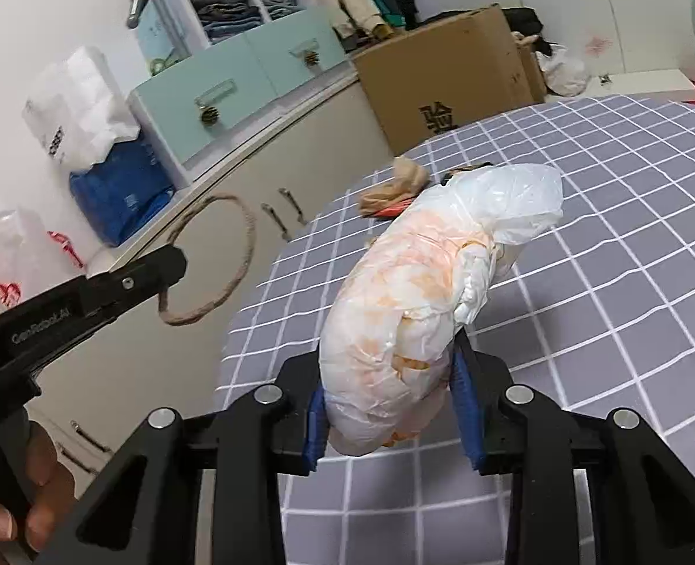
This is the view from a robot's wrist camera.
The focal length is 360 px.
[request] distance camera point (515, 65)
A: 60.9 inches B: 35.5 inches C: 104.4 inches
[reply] B: 35.5 inches
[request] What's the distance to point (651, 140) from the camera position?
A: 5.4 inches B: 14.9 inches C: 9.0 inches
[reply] C: 9.0 inches
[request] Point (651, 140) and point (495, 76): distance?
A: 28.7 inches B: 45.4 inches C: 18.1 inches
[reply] A: 28.7 inches
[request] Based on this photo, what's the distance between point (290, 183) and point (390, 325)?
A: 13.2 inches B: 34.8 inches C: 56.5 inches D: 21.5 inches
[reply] B: 34.8 inches
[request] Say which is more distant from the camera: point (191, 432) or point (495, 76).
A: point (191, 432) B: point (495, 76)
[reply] B: point (495, 76)
